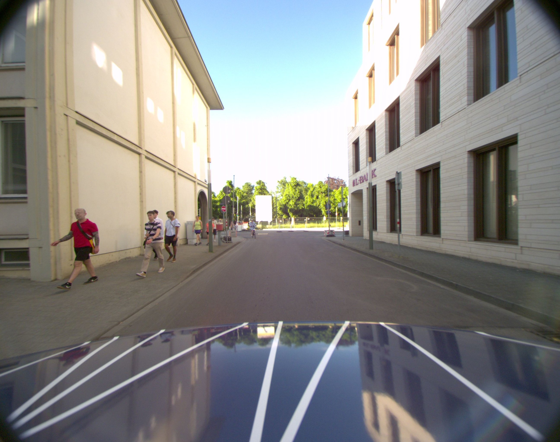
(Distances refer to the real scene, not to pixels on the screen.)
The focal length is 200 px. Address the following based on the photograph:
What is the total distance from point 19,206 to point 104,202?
165 cm

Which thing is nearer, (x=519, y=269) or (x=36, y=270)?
(x=36, y=270)

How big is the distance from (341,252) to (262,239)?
26.7ft

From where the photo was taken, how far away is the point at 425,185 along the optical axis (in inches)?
347

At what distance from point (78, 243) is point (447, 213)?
11207 millimetres

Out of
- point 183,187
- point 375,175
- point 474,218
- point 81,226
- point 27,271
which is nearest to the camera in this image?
point 81,226

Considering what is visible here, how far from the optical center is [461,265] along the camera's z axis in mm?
6668

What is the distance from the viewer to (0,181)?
4.92 meters

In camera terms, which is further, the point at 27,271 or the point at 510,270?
the point at 510,270

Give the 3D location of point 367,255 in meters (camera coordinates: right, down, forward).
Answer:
(3.96, 1.47, 9.01)

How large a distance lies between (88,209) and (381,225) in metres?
13.2

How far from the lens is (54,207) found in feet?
15.5

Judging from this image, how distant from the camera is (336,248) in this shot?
12.3 metres

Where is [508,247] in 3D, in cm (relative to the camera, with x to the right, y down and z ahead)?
(660, 70, 572)

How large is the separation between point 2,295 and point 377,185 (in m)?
15.0

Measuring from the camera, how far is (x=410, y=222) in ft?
30.5

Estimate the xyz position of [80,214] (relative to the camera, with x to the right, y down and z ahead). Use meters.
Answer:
(-5.59, -0.24, 5.46)

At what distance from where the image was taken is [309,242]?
1499cm

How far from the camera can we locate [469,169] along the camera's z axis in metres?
6.51

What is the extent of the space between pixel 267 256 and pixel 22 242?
725 cm

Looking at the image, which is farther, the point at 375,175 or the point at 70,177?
the point at 375,175

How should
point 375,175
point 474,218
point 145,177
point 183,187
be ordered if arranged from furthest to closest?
1. point 375,175
2. point 183,187
3. point 145,177
4. point 474,218

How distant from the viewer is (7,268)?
4886 mm
